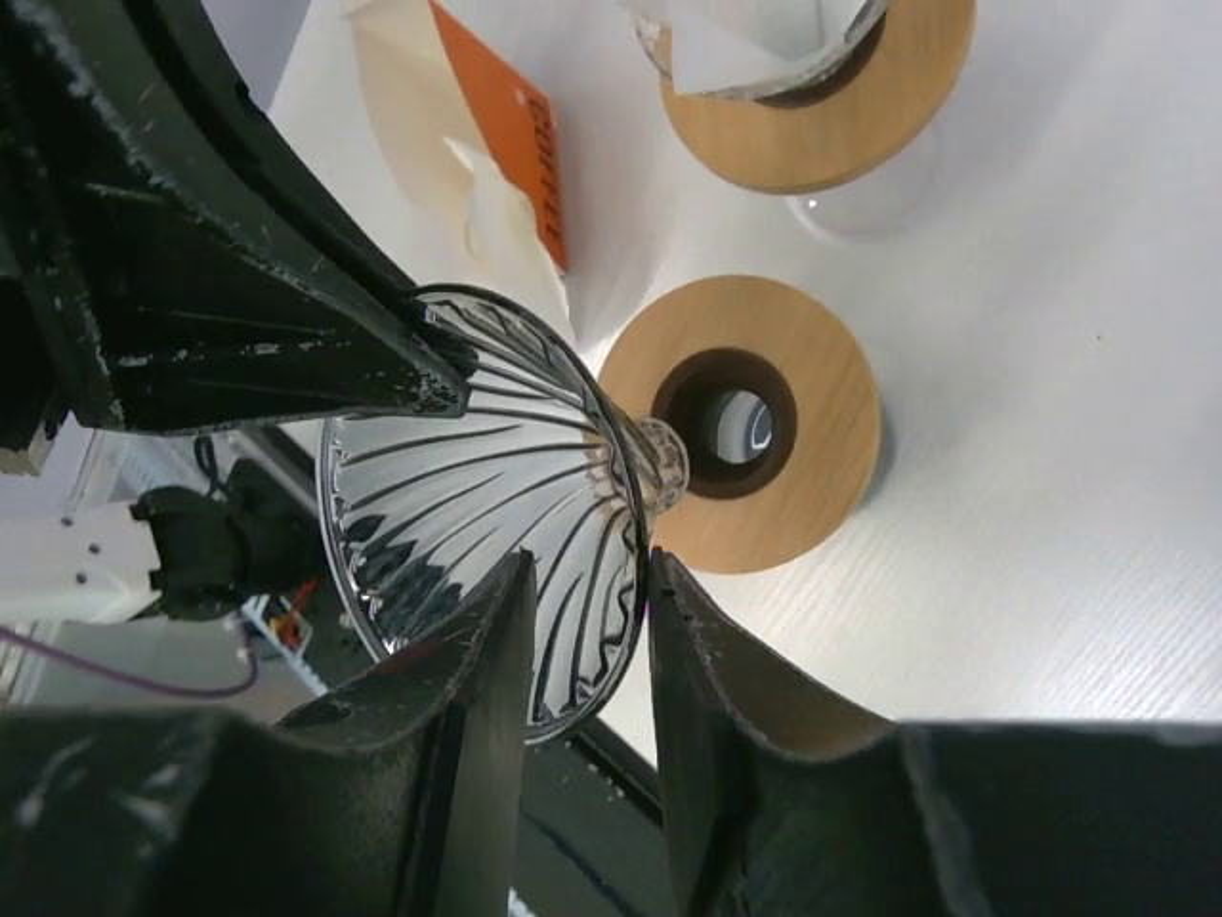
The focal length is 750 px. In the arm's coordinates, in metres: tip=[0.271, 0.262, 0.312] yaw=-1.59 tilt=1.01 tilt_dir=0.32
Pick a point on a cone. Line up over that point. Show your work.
Cone: at (478, 497)
Spot straight below the gripper: (784, 538)
Offset right in the image ≈ -0.063 m
Offset up in the image ≈ 0.014 m
Image right, in the arm's axes = (cos(yaw), sin(yaw)) = (cos(-1.59), sin(-1.59)) = (-0.019, -1.000)
Image up, in the arm's axes = (-sin(yaw), cos(yaw)) = (1.000, -0.019)
Move = offset right * image right + offset up * image up = -0.063 * (-0.019, -1.000) + 0.014 * (1.000, -0.019) = (0.015, 0.063) m
Goal = tip + move = (0.271, 0.262) + (0.015, 0.063) = (0.286, 0.325) m
Length of the move = sqrt(0.015^2 + 0.063^2) = 0.065 m
Lined up before moving (within 0.02 m)? 0.065 >= 0.02, so no
